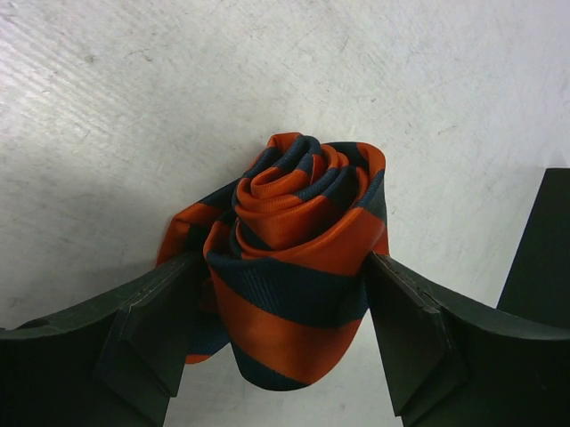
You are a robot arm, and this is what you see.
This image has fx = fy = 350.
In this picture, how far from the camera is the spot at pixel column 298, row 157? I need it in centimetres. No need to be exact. 13
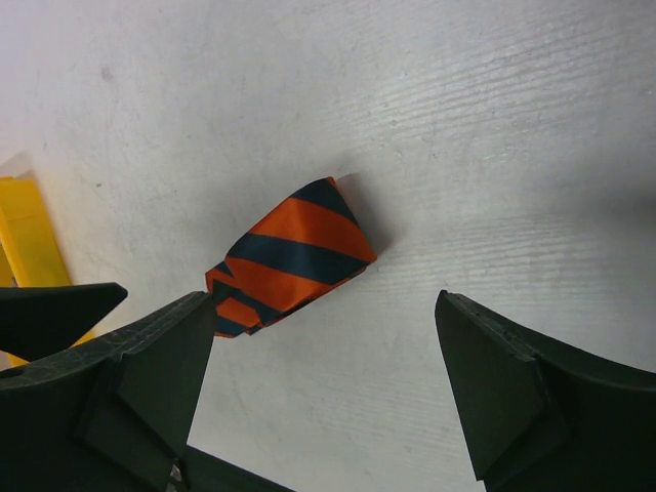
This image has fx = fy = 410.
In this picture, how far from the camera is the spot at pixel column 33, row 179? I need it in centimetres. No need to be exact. 56
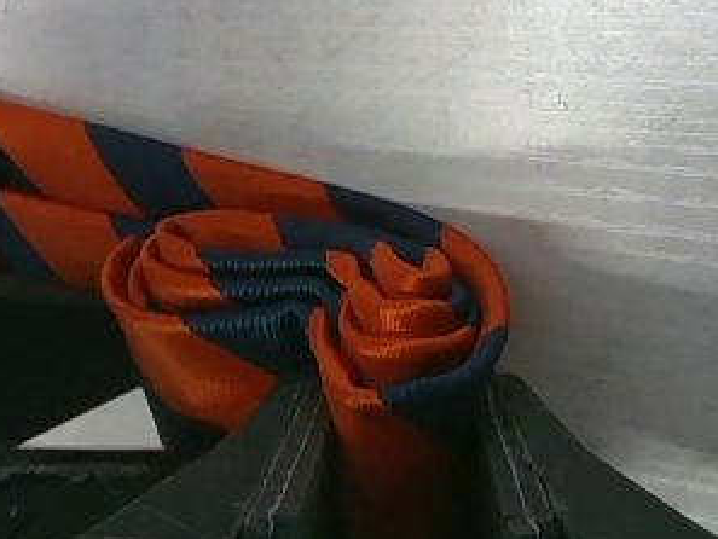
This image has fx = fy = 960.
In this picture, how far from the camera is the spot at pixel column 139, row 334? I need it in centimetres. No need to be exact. 15
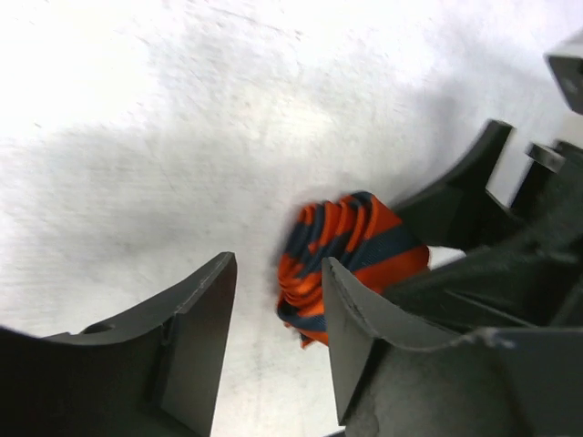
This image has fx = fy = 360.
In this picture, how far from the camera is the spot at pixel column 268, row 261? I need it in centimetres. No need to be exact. 24
